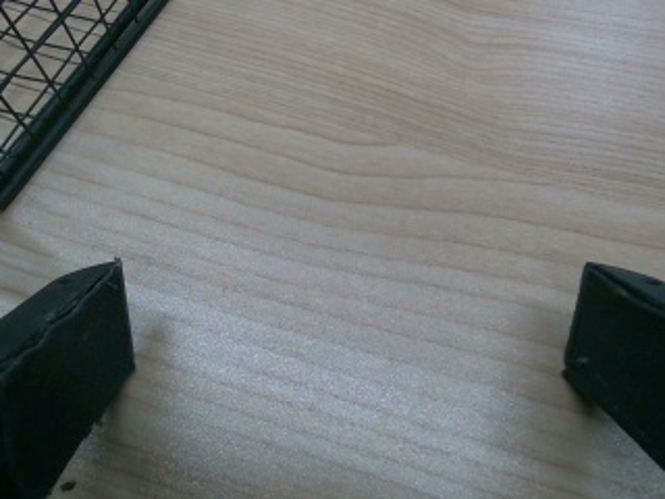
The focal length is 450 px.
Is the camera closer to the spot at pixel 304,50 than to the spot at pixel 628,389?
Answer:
No.
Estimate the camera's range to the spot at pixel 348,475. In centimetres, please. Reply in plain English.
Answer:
Looks like 8.7 centimeters.
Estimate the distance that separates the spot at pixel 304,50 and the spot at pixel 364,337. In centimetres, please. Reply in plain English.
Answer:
approx 9.0 centimeters
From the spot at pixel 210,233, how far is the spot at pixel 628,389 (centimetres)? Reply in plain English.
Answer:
approx 8.9 centimeters
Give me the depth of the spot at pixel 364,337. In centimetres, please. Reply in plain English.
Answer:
Close to 10.0 centimeters.
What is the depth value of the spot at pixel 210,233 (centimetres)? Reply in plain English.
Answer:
Somewhere near 10.9 centimeters.
